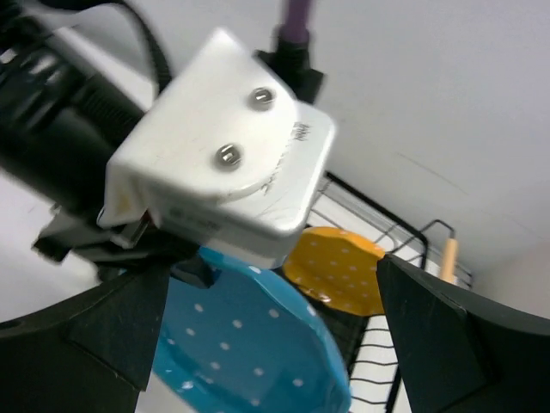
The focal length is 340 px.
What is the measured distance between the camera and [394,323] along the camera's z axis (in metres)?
0.126

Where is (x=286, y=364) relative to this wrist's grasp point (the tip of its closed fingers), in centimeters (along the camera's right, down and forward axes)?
(0.7, 8.6, 8.8)

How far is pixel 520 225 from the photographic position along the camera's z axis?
72.3cm

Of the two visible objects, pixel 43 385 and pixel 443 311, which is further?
pixel 443 311

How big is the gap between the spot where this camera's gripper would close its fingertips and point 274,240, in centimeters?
7.2

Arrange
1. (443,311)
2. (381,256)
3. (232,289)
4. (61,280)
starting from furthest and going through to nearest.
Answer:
1. (61,280)
2. (381,256)
3. (232,289)
4. (443,311)

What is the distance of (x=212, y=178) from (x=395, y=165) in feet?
2.415

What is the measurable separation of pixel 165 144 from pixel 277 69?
0.116ft

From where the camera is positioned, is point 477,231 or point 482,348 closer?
point 482,348

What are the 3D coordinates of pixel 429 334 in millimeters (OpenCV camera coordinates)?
(43, 36, 98)

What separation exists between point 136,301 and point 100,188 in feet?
0.149

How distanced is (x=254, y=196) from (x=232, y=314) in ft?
0.590

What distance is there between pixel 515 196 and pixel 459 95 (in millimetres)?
250

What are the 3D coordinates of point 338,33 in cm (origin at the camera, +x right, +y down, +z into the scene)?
(10.5, -32.6, 61.8)

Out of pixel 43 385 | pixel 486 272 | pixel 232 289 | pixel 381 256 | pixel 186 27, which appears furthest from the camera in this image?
pixel 486 272

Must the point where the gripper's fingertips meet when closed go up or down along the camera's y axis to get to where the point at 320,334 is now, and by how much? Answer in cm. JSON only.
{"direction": "down", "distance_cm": 5.0}

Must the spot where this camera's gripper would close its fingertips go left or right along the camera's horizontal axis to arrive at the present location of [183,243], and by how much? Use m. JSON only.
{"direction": "left", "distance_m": 0.032}

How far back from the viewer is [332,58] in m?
0.654

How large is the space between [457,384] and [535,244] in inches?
32.79

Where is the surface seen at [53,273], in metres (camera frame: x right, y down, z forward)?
(-0.347, 0.095, 0.511)

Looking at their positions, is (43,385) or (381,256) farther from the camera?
(381,256)

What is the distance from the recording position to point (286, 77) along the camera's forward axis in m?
0.088

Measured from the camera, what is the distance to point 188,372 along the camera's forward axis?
0.991ft

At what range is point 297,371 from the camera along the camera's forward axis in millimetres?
234

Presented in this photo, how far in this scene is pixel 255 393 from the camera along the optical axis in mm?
276

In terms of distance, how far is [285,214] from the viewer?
0.074 m

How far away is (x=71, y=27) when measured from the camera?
0.790 meters
